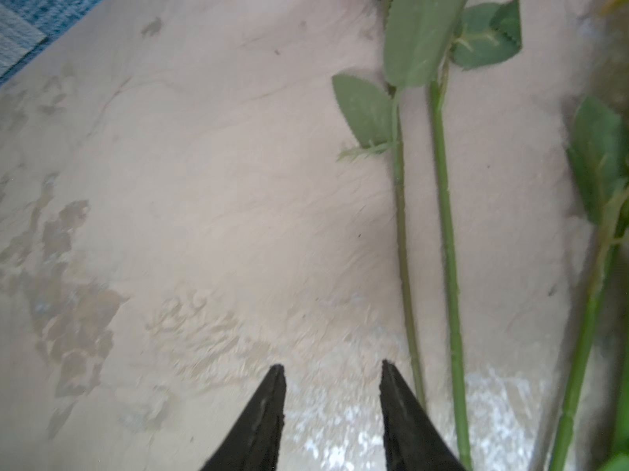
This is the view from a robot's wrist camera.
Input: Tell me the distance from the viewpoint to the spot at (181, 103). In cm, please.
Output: The range from the camera to the spot at (181, 103) is 21.4 cm.
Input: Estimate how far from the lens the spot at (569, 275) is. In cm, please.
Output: The depth at the spot at (569, 275) is 11.3 cm.
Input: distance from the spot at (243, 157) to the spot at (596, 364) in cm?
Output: From the spot at (243, 157) to the spot at (596, 364) it is 21.4 cm.
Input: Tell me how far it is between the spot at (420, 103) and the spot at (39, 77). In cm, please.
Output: Taking depth into account, the spot at (420, 103) and the spot at (39, 77) are 37.7 cm apart.
